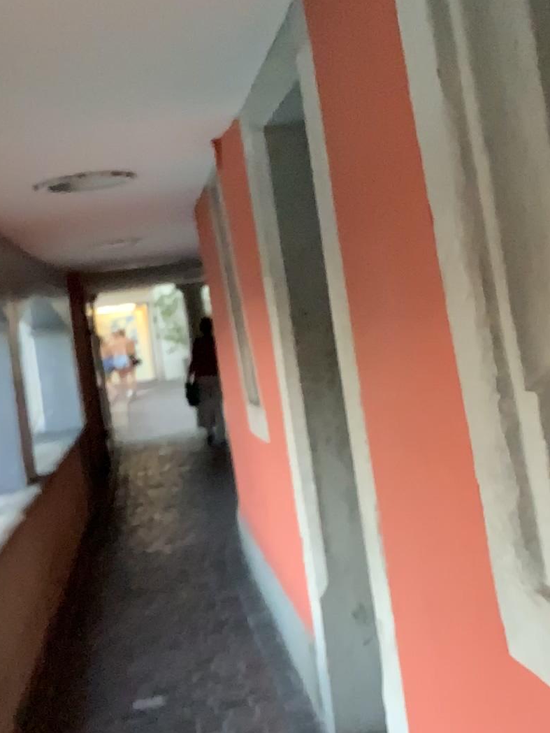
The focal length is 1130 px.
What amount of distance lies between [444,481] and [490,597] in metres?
0.24

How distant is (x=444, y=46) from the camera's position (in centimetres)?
137

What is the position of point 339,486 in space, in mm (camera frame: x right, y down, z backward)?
(175, 327, -3059)

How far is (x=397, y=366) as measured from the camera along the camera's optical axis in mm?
1853

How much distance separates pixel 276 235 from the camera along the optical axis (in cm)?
337

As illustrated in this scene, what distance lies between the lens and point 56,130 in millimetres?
3338

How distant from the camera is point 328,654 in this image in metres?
3.59

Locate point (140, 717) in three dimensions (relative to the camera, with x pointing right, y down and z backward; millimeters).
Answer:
(-459, 1202, -3915)

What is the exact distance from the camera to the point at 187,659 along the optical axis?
14.6 ft

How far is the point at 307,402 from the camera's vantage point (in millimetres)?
3482

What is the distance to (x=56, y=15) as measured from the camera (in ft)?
7.25

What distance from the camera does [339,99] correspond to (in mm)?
1827

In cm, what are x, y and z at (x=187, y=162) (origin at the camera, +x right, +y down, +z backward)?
(-33, -77, -428)
